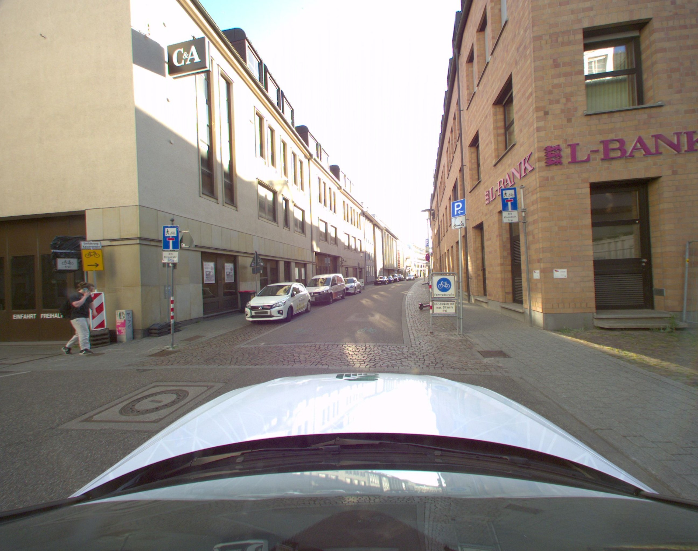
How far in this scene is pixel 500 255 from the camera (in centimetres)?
917

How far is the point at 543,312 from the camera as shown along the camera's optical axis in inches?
261

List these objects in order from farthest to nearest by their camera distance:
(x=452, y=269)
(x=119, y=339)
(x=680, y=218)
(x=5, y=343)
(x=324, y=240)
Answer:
(x=324, y=240) > (x=452, y=269) > (x=5, y=343) > (x=119, y=339) > (x=680, y=218)

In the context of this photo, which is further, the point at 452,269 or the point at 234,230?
the point at 452,269

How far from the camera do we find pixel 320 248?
24423 millimetres

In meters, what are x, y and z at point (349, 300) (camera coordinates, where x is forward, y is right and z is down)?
(16.84, -0.29, 1.67)

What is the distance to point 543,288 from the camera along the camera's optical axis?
6566mm

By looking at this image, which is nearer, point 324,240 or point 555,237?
point 555,237

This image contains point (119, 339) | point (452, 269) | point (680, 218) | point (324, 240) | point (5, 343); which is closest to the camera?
point (680, 218)

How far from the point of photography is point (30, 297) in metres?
10.7

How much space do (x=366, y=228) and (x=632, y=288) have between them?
38.7 meters

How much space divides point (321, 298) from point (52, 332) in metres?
10.3

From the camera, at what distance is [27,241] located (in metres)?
8.90

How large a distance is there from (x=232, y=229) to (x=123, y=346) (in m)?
6.39

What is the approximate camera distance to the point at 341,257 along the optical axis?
31.1 m

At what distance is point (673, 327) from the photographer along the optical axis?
6065 millimetres

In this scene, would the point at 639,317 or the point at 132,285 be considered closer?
the point at 639,317

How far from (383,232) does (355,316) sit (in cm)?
5007

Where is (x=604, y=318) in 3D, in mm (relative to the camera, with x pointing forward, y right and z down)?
(6345, 6096, 1065)

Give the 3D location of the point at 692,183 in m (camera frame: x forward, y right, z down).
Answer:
(6.06, 7.86, -2.07)

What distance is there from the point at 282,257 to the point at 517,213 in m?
13.6

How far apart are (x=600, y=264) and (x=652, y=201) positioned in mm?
1838

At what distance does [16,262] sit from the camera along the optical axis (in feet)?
29.9
